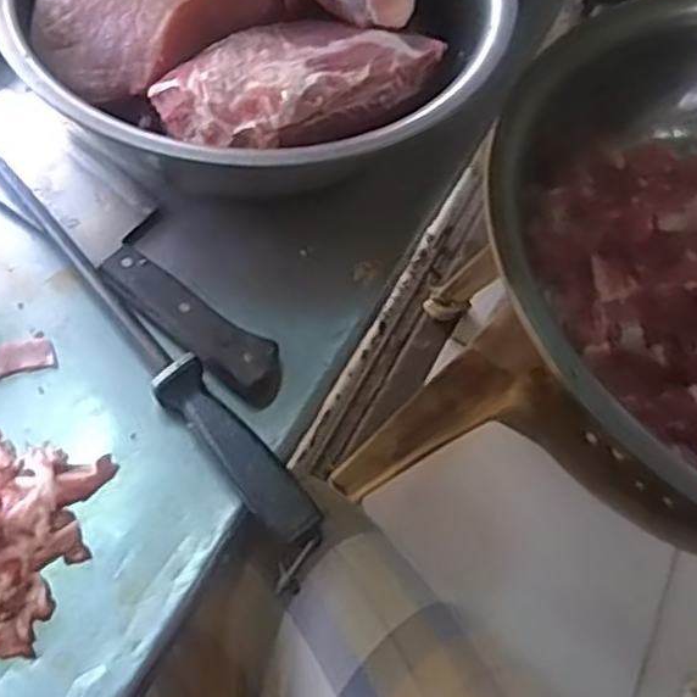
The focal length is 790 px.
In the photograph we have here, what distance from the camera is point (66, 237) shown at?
20.75 inches

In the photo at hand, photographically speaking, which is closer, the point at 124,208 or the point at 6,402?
the point at 6,402

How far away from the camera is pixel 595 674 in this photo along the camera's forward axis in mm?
1192

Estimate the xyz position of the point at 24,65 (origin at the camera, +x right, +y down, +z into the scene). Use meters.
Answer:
(-0.208, -0.182, 0.462)

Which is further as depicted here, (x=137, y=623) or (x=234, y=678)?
(x=234, y=678)

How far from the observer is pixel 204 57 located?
505 millimetres

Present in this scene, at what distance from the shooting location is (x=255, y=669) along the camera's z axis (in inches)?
20.12

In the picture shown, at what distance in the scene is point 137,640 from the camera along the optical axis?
17.88 inches

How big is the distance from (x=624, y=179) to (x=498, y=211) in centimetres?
22.8

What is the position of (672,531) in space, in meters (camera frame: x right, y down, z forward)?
(0.299, 0.164, 0.875)

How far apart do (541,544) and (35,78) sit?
3.198 feet

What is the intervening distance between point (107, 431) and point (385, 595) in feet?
0.63

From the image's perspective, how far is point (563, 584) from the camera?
1.21 meters

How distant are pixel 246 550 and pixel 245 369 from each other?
11.2cm

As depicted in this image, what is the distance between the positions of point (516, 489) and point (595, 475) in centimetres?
36.6

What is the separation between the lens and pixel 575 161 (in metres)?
0.92

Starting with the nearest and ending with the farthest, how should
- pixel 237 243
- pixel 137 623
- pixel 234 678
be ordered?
pixel 137 623
pixel 234 678
pixel 237 243

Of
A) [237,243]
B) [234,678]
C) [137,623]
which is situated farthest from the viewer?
[237,243]

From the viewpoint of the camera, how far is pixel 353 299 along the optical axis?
57.3 centimetres

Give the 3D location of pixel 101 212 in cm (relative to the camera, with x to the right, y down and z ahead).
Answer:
(-18.0, -9.9, 54.9)

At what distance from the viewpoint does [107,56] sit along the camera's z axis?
0.52 m

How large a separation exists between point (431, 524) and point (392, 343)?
311 mm

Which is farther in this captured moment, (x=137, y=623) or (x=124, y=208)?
(x=124, y=208)
